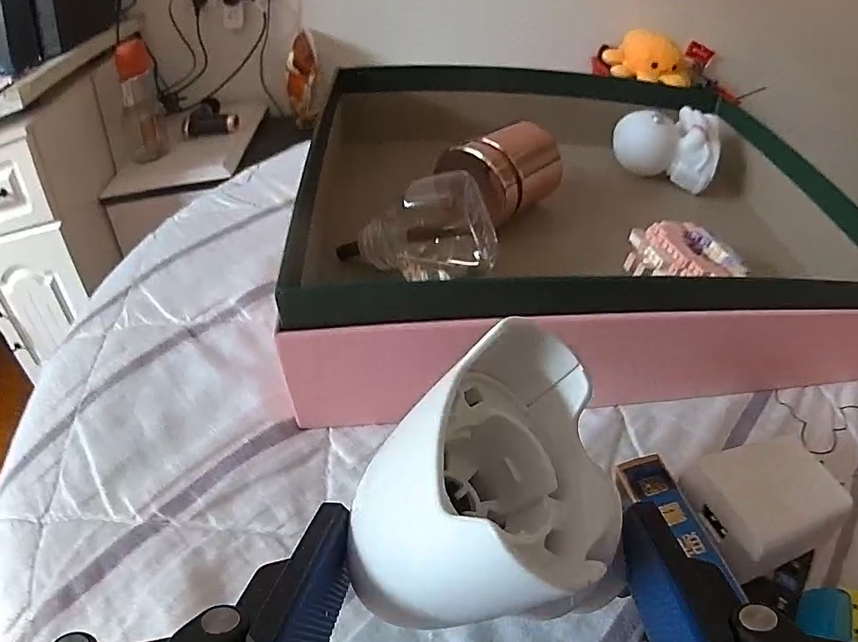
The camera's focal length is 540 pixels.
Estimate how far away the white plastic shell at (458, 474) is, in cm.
10.7
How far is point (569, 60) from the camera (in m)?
1.171
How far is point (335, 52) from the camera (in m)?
1.065
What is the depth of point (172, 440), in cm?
16.9
